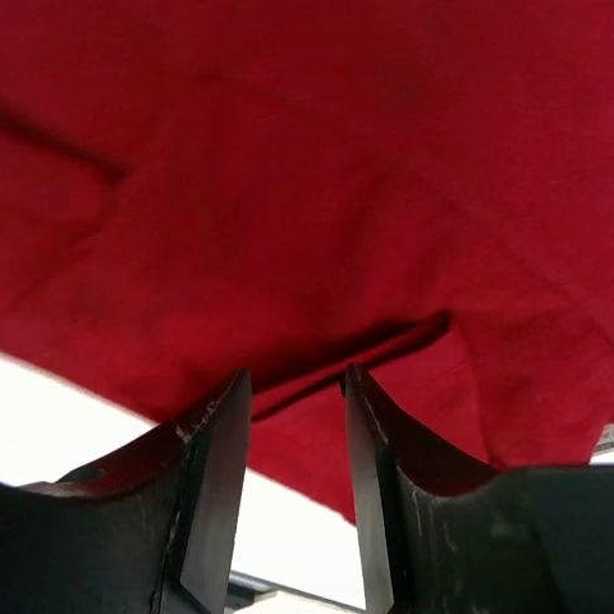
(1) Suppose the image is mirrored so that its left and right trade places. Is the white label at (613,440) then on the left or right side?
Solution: left
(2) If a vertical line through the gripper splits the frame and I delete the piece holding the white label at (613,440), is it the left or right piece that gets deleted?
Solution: right
